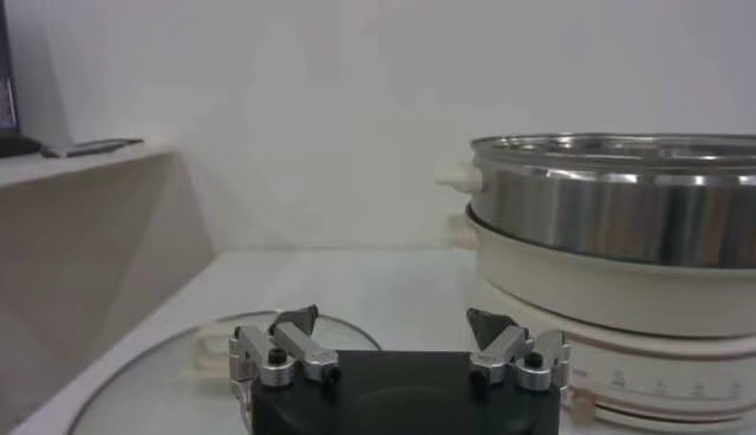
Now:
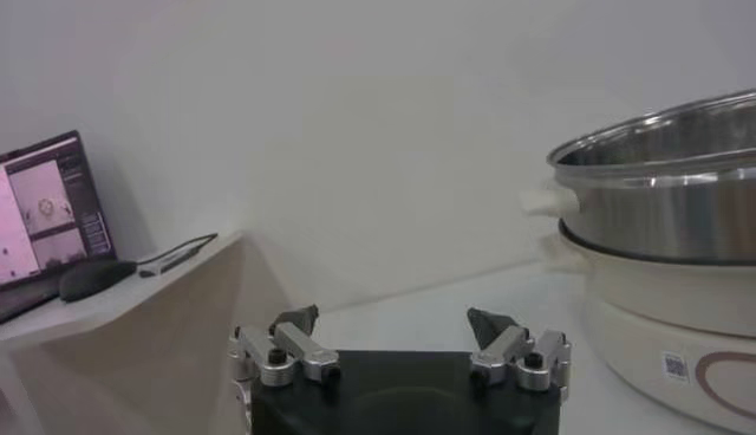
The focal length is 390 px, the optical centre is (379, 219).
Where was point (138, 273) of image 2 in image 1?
[40, 153]
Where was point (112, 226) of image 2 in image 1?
[24, 103]
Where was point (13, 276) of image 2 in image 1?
out of view
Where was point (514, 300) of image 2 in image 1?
[420, 274]
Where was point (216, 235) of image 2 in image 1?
[141, 141]
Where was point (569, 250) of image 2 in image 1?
[471, 226]
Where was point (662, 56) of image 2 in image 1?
[606, 88]
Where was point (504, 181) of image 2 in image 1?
[442, 165]
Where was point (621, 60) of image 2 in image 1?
[572, 82]
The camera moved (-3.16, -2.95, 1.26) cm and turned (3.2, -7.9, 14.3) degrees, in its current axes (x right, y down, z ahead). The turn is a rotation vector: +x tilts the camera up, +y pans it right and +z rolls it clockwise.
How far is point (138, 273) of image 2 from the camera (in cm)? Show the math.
Match in image 1: (40, 153)
Lens distortion: small
Without the rotation = (40, 153) rotated by (-3.2, 7.9, -14.3) degrees = (122, 251)
Parallax in y = 251 − 273 = -22 px
Pixels from centre = 251 − 219 = 32 px
Depth = (focal length × move down − pixels from centre × move ahead) / parallax = (390 × (-2.95) − 32 × 1.26) / (-22) = (-1150.5 − 40.32) / (-22) = -1190.82 / (-22) = 54.1 cm
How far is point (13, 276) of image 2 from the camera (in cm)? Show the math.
Match in image 1: out of view, so can't triangulate
Depth ≈ 76.4 cm
